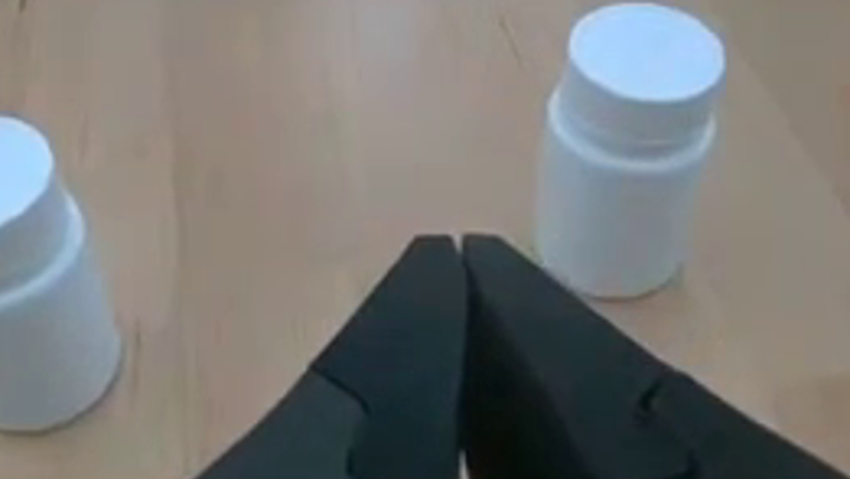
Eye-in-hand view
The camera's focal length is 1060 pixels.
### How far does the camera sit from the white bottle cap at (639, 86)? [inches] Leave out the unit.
9.3

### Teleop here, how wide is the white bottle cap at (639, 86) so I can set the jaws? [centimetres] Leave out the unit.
3.4

